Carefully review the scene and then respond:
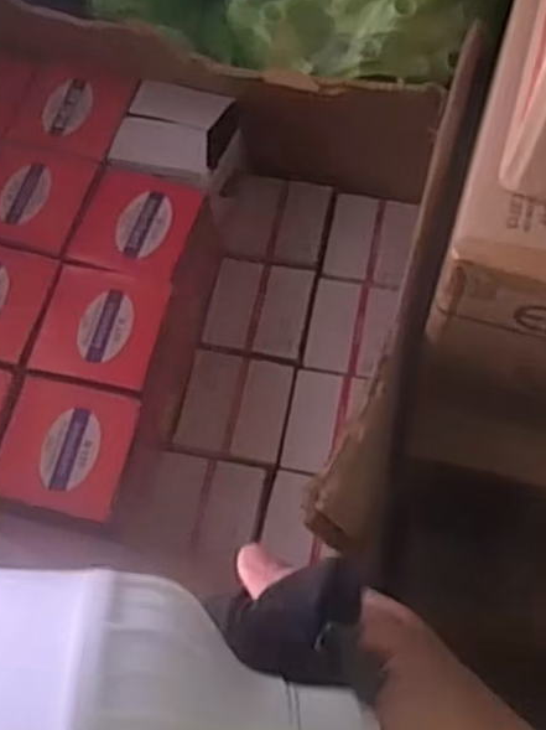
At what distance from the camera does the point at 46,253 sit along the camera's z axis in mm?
894

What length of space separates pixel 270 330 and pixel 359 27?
1.198 ft

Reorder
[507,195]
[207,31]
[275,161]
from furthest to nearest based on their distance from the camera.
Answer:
1. [275,161]
2. [207,31]
3. [507,195]

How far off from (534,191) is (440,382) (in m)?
0.30

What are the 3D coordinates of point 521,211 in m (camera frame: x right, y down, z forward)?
(0.166, -0.103, 0.579)

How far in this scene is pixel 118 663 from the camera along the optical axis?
264mm

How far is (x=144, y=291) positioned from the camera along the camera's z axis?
884mm

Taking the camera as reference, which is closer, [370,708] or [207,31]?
[370,708]

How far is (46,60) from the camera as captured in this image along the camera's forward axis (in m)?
0.99

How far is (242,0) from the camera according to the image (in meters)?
0.86

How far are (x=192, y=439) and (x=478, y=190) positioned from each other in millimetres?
482

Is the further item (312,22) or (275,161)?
(275,161)

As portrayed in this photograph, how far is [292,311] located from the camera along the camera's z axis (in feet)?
3.44

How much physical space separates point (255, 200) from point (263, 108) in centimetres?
11.4

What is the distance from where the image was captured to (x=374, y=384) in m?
0.66

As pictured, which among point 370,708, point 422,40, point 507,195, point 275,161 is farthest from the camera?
point 275,161

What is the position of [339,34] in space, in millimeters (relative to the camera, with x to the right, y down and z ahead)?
(67, -332, 850)

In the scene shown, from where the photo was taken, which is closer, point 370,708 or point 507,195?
point 370,708

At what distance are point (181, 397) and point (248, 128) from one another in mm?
347

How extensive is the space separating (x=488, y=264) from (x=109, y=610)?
378 millimetres

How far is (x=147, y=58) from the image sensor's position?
0.98 metres

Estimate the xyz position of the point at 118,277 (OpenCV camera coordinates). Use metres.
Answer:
(-0.160, -0.091, 0.888)

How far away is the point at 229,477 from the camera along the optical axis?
0.96 metres
